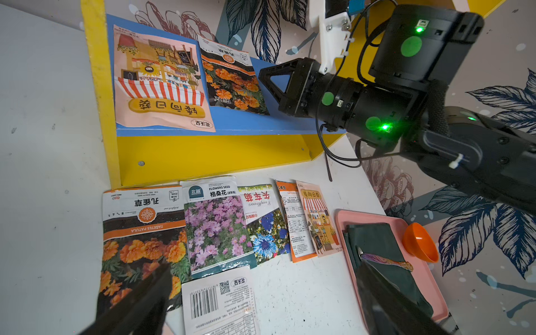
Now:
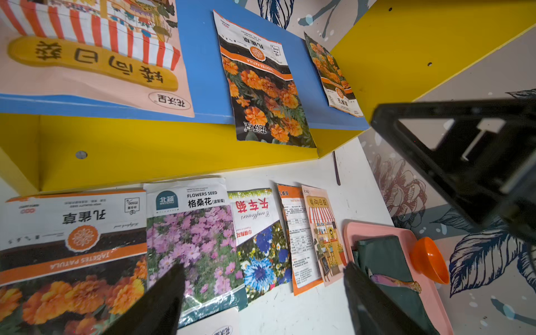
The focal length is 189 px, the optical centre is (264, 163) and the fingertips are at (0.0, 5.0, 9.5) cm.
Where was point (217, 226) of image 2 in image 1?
[231, 210]
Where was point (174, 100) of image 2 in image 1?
[204, 123]
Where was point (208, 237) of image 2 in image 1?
[226, 217]
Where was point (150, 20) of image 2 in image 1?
[186, 78]
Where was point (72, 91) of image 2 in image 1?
[158, 123]
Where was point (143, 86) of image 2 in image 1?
[187, 117]
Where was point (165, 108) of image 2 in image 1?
[200, 128]
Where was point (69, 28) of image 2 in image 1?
[151, 91]
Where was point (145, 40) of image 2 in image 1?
[185, 90]
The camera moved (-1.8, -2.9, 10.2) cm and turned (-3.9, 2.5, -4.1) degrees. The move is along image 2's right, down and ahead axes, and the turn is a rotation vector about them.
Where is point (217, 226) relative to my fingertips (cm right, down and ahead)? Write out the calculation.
Match in image 1: (231, 210)
Lens distortion: small
With the camera's turn undone = (231, 210) rotated by (3.9, -2.5, 4.1) degrees = (220, 194)
Parallax in y = 194 - 226 = -32 px
Pixels from centre = 194 - 163 = 31 px
Depth = (focal length * move down - pixels from centre * move ahead) / parallax = (189 * (-2.9) - 31 * 10.2) / (-32) = (-548.1 - 316.2) / (-32) = -864.3 / (-32) = 27.0 cm
Right of the camera ~ -6.8 cm
Down from the camera ~ 8.5 cm
From the fingertips = (right, down, depth) - fingertips = (-6.8, 8.5, 27.0) - (0.0, 5.0, 9.5) = (-6.8, 3.5, 17.5) cm
Between the fingers? no
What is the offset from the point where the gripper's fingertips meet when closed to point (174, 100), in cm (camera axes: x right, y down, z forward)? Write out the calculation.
Match in image 1: (204, 123)
Lens distortion: small
With the camera's turn undone = (204, 123) rotated by (3.9, -2.5, 4.1) degrees = (197, 104)
Parallax in x = 197 - 174 = 23 px
Pixels from centre = 197 - 264 = -67 px
Depth = (focal length * move right - pixels from centre * move ahead) / parallax = (189 * (-1.8) - (-67) * 10.2) / 23 = (-340.2 - (-683.4)) / 23 = 343.2 / 23 = 14.9 cm
Right of the camera ~ -7.1 cm
Down from the camera ~ -4.7 cm
From the fingertips = (right, down, depth) - fingertips = (-7.1, -4.7, 14.9) - (0.0, 5.0, 9.5) = (-7.1, -9.7, 5.4) cm
Between the fingers? no
